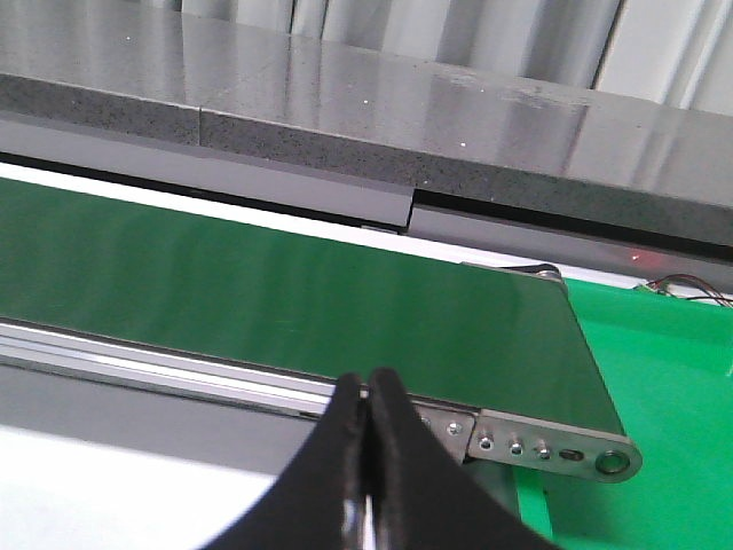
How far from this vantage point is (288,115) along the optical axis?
58.6cm

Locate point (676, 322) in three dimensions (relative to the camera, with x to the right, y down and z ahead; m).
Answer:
(0.275, 0.053, 0.498)

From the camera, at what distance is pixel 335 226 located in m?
0.603

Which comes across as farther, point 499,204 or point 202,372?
point 499,204

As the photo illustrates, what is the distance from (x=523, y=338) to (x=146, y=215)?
0.267 metres

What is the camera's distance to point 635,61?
1093 mm

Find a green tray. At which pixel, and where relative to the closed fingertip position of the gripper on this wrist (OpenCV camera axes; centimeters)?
(664, 401), offset (22.1, 7.2, 30.6)

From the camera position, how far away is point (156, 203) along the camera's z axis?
578 mm

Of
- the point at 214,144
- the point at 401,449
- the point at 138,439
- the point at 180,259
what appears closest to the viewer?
the point at 401,449

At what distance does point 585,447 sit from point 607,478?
2.4 cm

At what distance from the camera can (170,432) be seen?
1.047ft

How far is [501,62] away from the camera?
1.113 meters

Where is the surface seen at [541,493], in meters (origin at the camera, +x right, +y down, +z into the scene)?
(0.091, 0.118, 0.289)

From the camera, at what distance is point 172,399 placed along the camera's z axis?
31.3cm

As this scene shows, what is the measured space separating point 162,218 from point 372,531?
34.3cm

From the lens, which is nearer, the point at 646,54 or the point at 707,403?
the point at 707,403

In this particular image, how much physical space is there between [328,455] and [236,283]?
27.1 centimetres

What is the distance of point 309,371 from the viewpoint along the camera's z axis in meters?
0.283
